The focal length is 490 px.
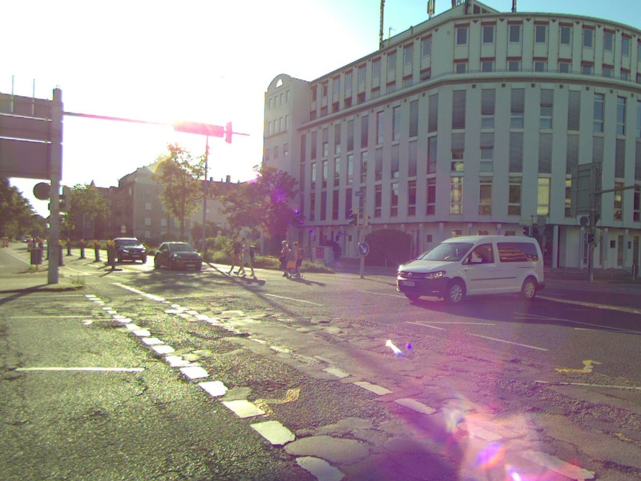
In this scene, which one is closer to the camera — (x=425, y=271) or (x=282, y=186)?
(x=425, y=271)

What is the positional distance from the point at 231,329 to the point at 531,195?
3924cm

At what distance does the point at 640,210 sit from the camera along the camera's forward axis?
44.5 meters

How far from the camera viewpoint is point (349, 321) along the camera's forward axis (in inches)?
362

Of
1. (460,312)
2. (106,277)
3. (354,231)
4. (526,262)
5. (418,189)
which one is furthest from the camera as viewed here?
(354,231)

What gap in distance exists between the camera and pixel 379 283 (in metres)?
17.4

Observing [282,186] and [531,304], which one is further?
[282,186]

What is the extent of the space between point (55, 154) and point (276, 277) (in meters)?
8.79

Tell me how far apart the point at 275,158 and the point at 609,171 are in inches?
1518

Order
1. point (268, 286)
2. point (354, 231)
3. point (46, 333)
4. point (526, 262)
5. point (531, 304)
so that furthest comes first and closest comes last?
point (354, 231) > point (268, 286) > point (526, 262) > point (531, 304) > point (46, 333)

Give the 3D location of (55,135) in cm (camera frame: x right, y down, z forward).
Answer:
(-897, -339, 1685)

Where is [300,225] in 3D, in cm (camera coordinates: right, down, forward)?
(-260, -186, 6348)

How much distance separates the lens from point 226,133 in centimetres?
2031

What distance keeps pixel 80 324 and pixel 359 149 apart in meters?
46.9

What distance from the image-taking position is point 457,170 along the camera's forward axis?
4283 centimetres

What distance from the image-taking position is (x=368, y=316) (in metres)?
9.77

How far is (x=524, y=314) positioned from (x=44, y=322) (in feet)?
29.5

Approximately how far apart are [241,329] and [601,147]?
144 ft

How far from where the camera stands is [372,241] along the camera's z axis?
148ft

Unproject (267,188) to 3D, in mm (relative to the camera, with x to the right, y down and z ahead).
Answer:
(-6086, -5706, 57088)

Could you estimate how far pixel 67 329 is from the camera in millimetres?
7700

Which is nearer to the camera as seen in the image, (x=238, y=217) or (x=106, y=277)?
(x=106, y=277)

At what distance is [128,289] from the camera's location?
46.0 feet
